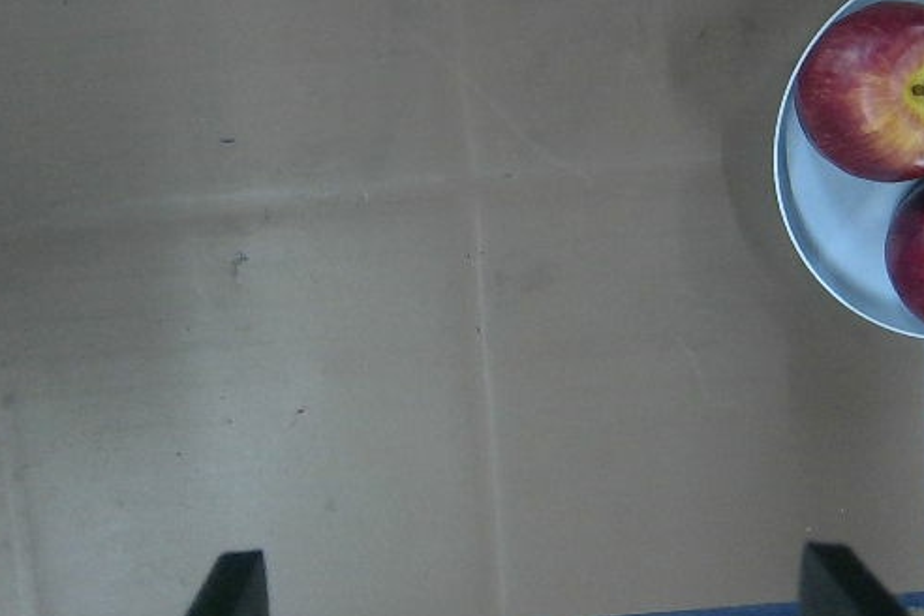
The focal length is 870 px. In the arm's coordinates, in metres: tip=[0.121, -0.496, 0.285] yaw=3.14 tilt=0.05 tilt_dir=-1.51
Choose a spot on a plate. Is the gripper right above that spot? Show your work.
Plate: at (827, 245)
Where the gripper would land: (492, 344)
Error right in the image ≈ 0.164 m
Error up in the image ≈ 0.047 m
Image right, in the arm's axes = (cos(yaw), sin(yaw)) = (cos(3.14), sin(3.14)) = (-1.000, 0.002)
Image up, in the arm's axes = (-sin(yaw), cos(yaw)) = (-0.002, -1.000)
Move = error right × image right + error up × image up = 0.164 × (-1.000, 0.002) + 0.047 × (-0.002, -1.000) = (-0.164, -0.047) m
New position = tip + move = (0.121, -0.496) + (-0.164, -0.047) = (-0.043, -0.543) m
Distance to move = √((-0.164)² + (-0.047)²) = 0.171 m
Lined up (within 0.02 m)? 0.171 ≥ 0.02, so no
